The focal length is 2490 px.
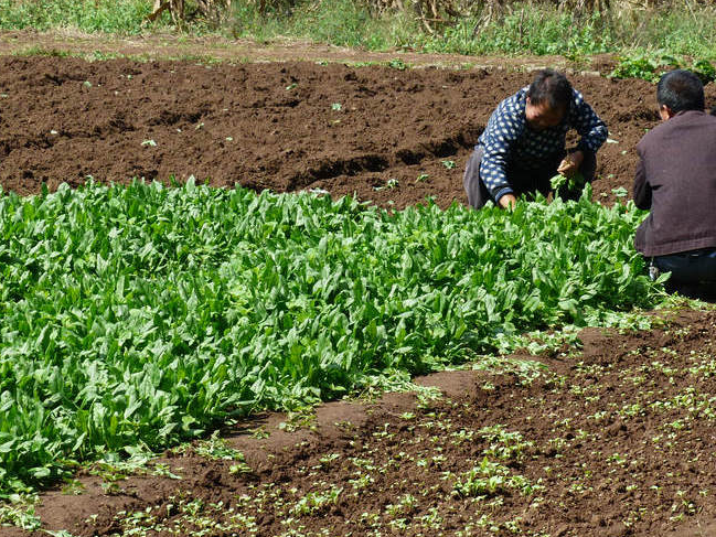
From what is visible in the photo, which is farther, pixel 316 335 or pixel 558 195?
pixel 558 195

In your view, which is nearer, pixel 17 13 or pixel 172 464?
pixel 172 464

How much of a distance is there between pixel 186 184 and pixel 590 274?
161 inches

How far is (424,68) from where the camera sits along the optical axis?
86.2 ft

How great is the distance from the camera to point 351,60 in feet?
94.1

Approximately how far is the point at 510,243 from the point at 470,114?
8.80 m

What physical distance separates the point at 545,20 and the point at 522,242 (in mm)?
16747

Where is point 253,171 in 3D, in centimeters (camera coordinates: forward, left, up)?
(1894, 80, 74)

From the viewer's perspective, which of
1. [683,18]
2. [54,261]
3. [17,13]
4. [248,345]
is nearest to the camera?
[248,345]

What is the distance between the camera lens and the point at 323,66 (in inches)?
1031

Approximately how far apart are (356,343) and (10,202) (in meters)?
5.21

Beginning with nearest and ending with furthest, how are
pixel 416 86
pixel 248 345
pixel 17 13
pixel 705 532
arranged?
pixel 705 532, pixel 248 345, pixel 416 86, pixel 17 13

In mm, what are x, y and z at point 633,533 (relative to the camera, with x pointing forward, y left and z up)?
(8209, -910, -874)

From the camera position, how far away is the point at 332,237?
13.7 metres

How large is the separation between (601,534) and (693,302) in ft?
15.7

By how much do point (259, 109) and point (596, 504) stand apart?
14420 millimetres

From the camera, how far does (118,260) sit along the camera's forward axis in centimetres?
1351

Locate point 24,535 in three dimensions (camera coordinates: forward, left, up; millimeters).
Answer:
(8048, 1076, -862)

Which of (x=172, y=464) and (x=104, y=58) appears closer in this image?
(x=172, y=464)

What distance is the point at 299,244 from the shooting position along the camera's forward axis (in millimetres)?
13865

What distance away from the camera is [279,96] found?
23559 millimetres

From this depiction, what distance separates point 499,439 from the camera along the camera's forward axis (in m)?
9.68

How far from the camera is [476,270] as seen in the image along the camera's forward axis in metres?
12.5
